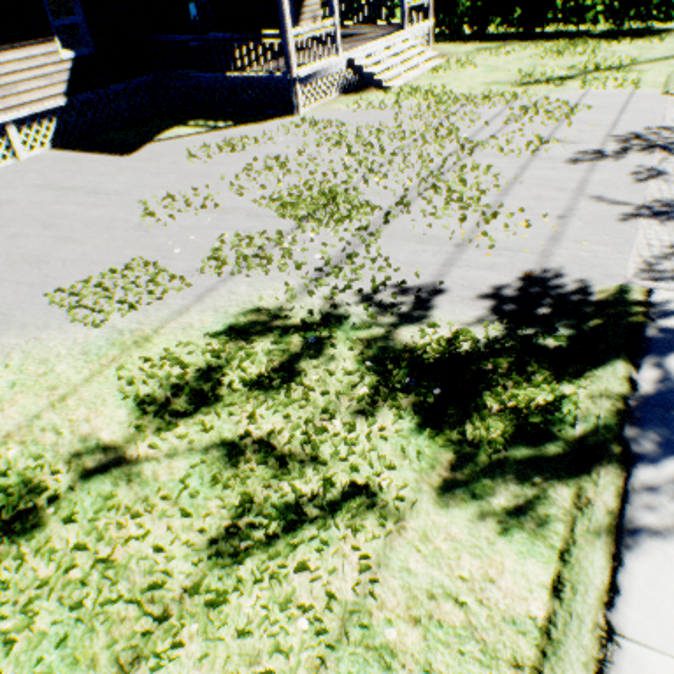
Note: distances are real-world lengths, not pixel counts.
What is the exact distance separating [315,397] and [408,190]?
557 cm

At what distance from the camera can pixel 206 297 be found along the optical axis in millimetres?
7426

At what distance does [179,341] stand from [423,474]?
3408 millimetres

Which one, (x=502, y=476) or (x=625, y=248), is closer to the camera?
(x=502, y=476)

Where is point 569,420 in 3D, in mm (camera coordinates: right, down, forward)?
(2075, 732, 4983)

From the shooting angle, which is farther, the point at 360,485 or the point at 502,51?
the point at 502,51

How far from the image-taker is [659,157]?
1007 centimetres

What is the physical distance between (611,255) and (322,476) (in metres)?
5.07

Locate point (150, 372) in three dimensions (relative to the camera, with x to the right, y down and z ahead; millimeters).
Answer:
(-1991, 370, 6079)

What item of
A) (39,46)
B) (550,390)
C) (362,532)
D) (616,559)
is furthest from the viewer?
(39,46)

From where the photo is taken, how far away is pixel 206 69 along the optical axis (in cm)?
1705

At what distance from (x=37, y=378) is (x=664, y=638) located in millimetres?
6161

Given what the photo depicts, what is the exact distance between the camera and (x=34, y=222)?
1032cm

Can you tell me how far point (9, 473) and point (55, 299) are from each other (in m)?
3.28

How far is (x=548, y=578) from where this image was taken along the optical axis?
12.6 feet

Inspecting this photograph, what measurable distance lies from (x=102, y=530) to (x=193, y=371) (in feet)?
6.63

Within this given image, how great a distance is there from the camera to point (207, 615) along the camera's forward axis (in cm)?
384

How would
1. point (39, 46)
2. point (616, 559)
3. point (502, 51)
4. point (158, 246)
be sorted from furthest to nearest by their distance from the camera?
point (502, 51), point (39, 46), point (158, 246), point (616, 559)

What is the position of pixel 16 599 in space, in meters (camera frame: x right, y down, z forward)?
(-2.27, 1.85, 4.14)

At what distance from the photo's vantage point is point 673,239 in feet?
24.4

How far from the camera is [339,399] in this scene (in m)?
5.47

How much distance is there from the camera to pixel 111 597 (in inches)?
158
